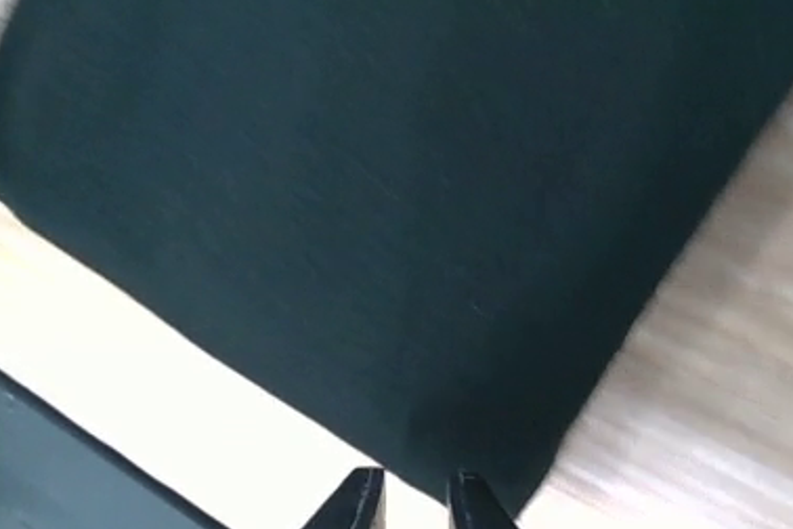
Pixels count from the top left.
How far is the black fabric at (397, 139) from the end effector fingertips? Give it in inches.

Distance from the fingertips to the black fabric at (397, 139): 2.7 inches.

